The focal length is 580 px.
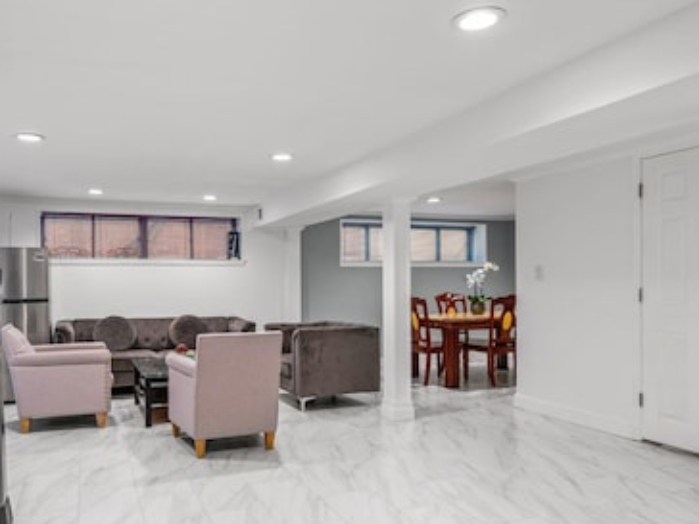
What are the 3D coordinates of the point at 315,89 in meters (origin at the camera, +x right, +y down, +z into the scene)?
(-0.19, -0.89, 3.02)

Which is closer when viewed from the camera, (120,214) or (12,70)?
(12,70)

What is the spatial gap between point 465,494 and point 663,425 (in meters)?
1.97

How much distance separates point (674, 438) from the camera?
174 inches

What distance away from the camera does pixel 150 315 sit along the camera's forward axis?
7.04 m

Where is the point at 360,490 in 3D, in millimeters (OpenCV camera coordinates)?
(45, 1343, 3365)

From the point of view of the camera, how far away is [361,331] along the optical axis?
5632 mm

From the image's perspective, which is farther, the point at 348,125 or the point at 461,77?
the point at 348,125

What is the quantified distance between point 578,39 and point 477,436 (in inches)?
124

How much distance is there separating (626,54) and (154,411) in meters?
4.16

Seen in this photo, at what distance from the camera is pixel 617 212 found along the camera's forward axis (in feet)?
16.0

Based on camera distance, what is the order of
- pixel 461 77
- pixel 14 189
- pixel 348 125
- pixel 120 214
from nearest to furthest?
pixel 461 77 < pixel 348 125 < pixel 14 189 < pixel 120 214

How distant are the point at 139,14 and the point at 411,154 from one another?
2.26m

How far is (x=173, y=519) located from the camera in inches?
112

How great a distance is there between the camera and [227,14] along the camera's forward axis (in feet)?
6.99

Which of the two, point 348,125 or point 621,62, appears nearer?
point 621,62

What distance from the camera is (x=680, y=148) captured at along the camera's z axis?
14.6 ft

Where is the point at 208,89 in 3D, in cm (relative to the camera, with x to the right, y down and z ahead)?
(-75, -90, 295)

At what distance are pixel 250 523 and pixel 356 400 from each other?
320cm

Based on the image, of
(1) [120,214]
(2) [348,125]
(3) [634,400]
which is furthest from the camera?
(1) [120,214]

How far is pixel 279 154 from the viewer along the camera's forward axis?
4.48 m

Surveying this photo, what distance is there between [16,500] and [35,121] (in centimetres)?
226

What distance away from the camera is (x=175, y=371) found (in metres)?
4.21
